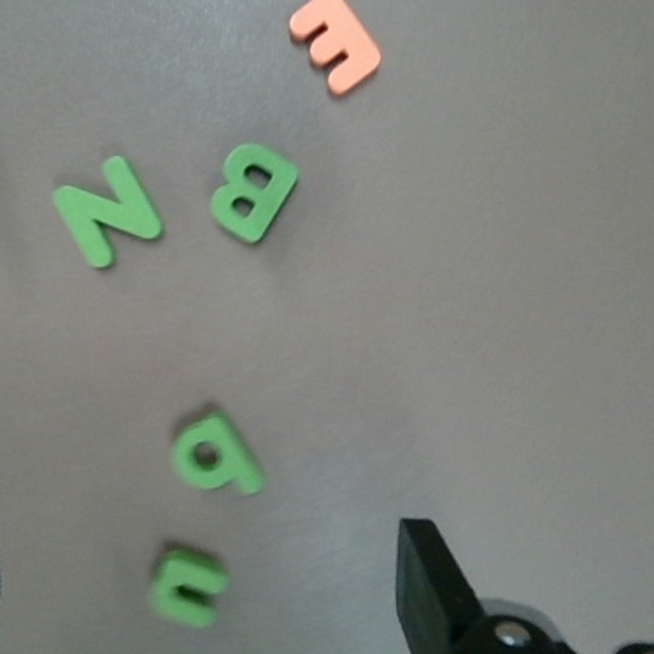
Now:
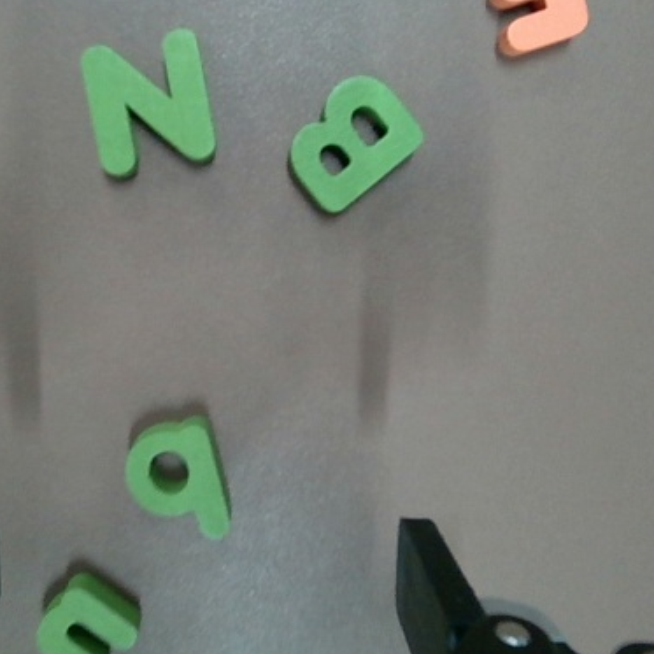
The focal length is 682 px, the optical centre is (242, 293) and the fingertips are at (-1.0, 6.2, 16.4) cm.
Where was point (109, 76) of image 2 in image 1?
[75, 203]
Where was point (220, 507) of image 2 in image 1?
[253, 471]
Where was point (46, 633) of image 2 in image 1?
[157, 597]
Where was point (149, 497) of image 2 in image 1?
[197, 477]
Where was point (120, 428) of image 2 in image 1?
[163, 437]
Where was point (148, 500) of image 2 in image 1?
[196, 480]
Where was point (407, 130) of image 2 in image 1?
[285, 170]
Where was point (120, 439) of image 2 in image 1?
[165, 445]
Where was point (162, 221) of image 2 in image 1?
[143, 286]
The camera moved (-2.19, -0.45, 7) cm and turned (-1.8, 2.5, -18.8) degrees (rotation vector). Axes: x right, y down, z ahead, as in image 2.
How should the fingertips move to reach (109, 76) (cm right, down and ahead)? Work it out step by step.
Match in image 1: (75, 203)
Lens distortion: small
Without the rotation = (75, 203) rotated by (1.8, -2.5, 18.8) degrees = (85, 126)
Parallax in y = 126 − 76 = 50 px
Pixels from centre = 126 − 293 = -167 px
Depth = (focal length × move down − pixels from centre × move ahead) / parallax = (682 × (-0.45) − (-167) × 7) / 50 = (-306.9 − (-1169)) / 50 = 862.1 / 50 = 17.2 cm
Right of the camera = (x − centre x) × depth / focal length = (109 − 242) × 17.2 / 682 = -3.4 cm
Down from the camera = (y − centre y) × depth / focal length = (76 − 293) × 17.2 / 682 = -5.5 cm
Offset = (right, down, depth) − fingertips = (-3.4, -5.5, 17.2) − (-1.0, 6.2, 16.4) = (-2.4, -11.7, 0.8) cm
Between the fingers? no
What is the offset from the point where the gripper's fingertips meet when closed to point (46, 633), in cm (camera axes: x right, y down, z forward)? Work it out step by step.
Match in image 1: (157, 597)
Lens distortion: small
Without the rotation = (157, 597) rotated by (1.8, -2.5, 18.8) degrees = (38, 527)
Parallax in y = 527 − 633 = -106 px
Pixels from centre = 527 − 293 = 234 px
Depth = (focal length × move down − pixels from centre × move ahead) / parallax = (682 × (-0.45) − 234 × 7) / (-106) = (-306.9 − 1638) / (-106) = -1944.9 / (-106) = 18.3 cm
Right of the camera = (x − centre x) × depth / focal length = (46 − 242) × 18.3 / 682 = -5.3 cm
Down from the camera = (y − centre y) × depth / focal length = (633 − 293) × 18.3 / 682 = 9.1 cm
Offset = (right, down, depth) − fingertips = (-5.3, 9.1, 18.3) − (-1.0, 6.2, 16.4) = (-4.3, 2.9, 1.9) cm
Between the fingers? no
